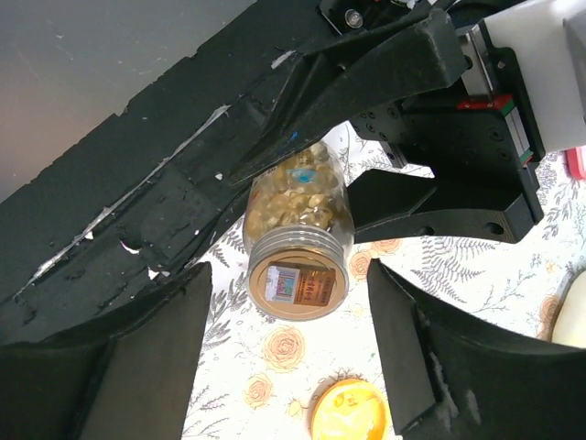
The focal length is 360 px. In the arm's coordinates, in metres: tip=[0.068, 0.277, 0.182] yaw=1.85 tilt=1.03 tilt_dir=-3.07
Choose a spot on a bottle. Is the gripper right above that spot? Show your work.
Bottle: at (298, 233)
Spot straight below the gripper: (290, 270)
Gap right in the image ≈ -0.002 m
Gap up in the image ≈ 0.014 m
Image right, in the arm's axes = (cos(yaw), sin(yaw)) = (cos(1.85), sin(1.85)) = (-0.276, 0.961)
Image up, in the arm's axes = (-sin(yaw), cos(yaw)) = (-0.961, -0.276)
Move = gap right × image right + gap up × image up = -0.002 × (-0.276, 0.961) + 0.014 × (-0.961, -0.276) = (-0.013, -0.006) m
New position = tip + move = (0.068, 0.277) + (-0.013, -0.006) = (0.055, 0.271) m
Distance to move = √((-0.013)² + (-0.006)²) = 0.014 m
Lined up (within 0.02 m)? 0.014 < 0.02, so yes
